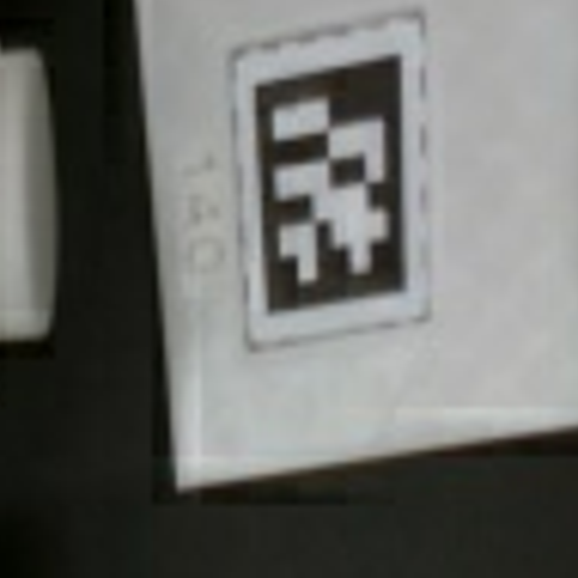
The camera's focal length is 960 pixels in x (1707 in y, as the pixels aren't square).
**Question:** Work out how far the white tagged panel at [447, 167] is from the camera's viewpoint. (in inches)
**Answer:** The depth is 5.4 inches.

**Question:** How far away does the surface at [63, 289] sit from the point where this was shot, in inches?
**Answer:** That's 5.9 inches.

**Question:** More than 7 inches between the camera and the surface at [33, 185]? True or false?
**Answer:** False.

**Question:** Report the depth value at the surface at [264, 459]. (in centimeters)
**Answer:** I'd say 14.5 centimeters.

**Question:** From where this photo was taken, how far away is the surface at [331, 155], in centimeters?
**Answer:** Its depth is about 13.6 centimeters.

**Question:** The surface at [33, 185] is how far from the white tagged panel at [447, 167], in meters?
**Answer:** The distance is about 0.058 meters.

